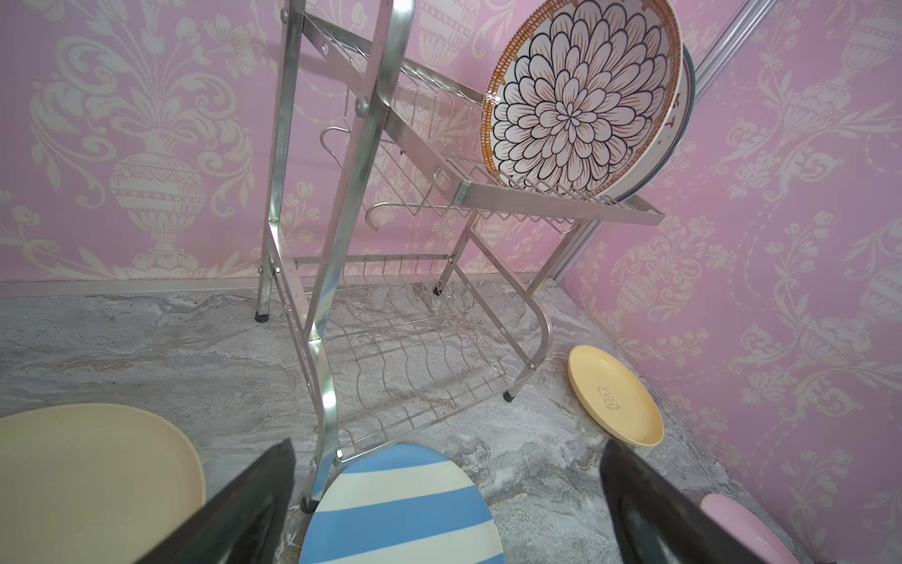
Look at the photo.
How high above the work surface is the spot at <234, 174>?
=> 143 mm.
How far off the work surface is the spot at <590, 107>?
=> 378 mm.
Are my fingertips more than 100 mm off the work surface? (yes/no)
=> Yes.
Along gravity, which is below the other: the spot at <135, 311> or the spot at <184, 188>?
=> The spot at <135, 311>.
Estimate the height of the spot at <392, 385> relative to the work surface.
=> 0 mm.
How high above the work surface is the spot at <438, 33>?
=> 367 mm.
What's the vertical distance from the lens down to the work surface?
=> 370 mm.
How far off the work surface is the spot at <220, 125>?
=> 197 mm.
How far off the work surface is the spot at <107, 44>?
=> 243 mm.
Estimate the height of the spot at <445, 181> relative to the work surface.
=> 324 mm.
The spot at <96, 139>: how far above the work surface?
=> 157 mm.
